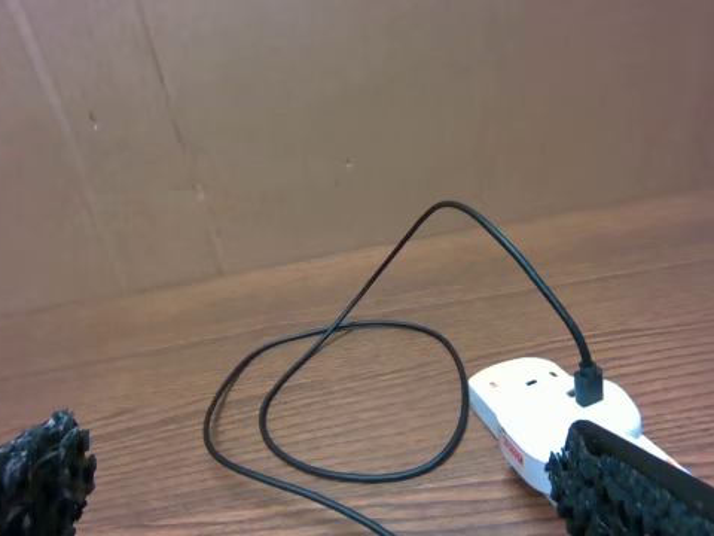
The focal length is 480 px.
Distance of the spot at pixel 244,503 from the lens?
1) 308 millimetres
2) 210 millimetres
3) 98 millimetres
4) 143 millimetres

1)

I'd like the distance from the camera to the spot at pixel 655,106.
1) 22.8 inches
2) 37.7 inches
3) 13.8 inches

1)

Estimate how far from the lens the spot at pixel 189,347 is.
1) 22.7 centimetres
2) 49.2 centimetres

2)

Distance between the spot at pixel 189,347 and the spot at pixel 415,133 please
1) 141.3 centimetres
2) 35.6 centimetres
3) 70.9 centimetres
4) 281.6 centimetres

2)

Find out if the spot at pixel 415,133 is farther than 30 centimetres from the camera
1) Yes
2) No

1)

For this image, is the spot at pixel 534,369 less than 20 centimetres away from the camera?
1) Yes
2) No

2)

